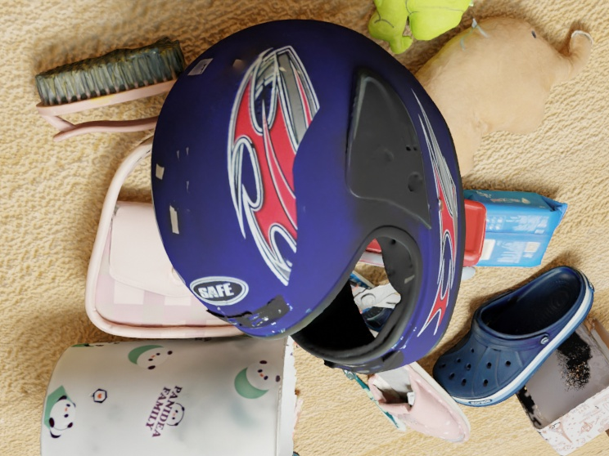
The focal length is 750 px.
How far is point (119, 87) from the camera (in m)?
0.662
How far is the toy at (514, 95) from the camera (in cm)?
77.9
